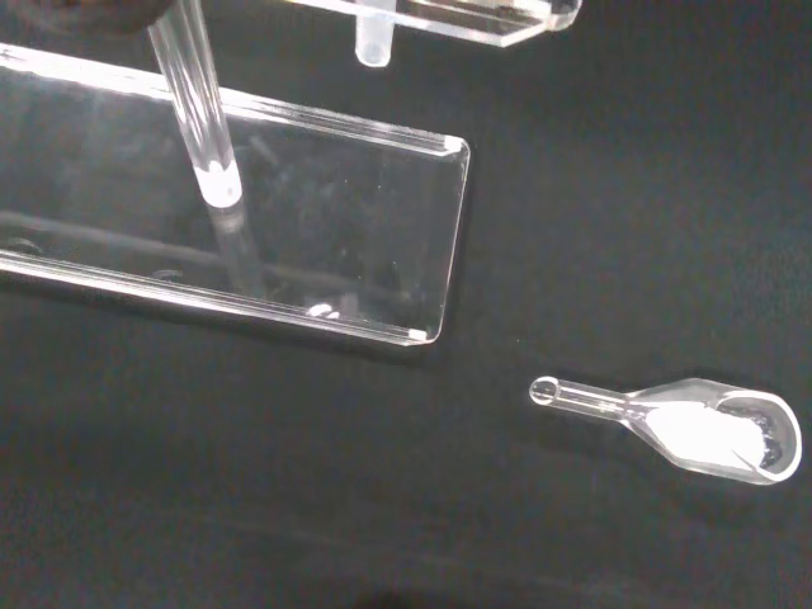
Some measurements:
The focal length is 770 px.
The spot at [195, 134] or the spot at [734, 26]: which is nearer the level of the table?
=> the spot at [734, 26]
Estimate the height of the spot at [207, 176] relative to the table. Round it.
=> ~3 cm
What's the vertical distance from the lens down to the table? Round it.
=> ~30 cm
